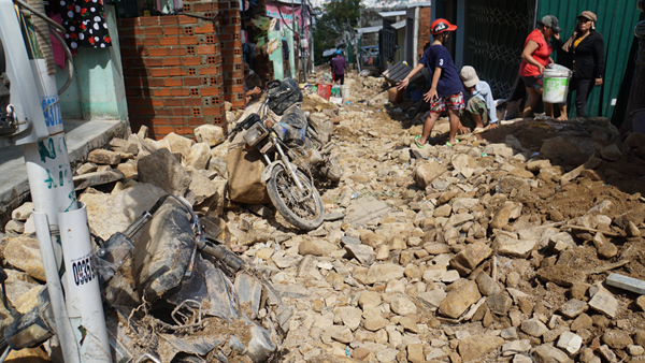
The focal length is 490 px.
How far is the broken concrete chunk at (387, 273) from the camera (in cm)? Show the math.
Opposite edges: (366, 273), (404, 272)
Physical size ≈ 29.5 cm
Apparent size = √((404 − 366)² + (273 − 272)²) = 38 px
Distance from the camera = focal length × physical size ÷ apparent size = 490 × 29.5 ÷ 38 = 380.4 cm
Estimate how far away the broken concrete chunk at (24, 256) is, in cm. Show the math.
Opposite edges: (34, 238), (34, 278)
Physical size ≈ 22.6 cm
Apparent size = 278 − 238 = 40 px
Distance from the camera = focal length × physical size ÷ apparent size = 490 × 22.6 ÷ 40 = 276.9 cm
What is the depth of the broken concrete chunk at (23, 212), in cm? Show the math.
Opposite edges: (11, 218), (33, 204)
Physical size ≈ 16.5 cm
Apparent size = √((33 − 11)² + (218 − 204)²) = 26 px
Distance from the camera = focal length × physical size ÷ apparent size = 490 × 16.5 ÷ 26 = 311.0 cm
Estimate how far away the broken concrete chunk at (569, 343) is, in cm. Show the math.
Opposite edges: (559, 335), (580, 348)
Physical size ≈ 13.7 cm
Apparent size = √((580 − 559)² + (348 − 335)²) = 25 px
Distance from the camera = focal length × physical size ÷ apparent size = 490 × 13.7 ÷ 25 = 268.5 cm
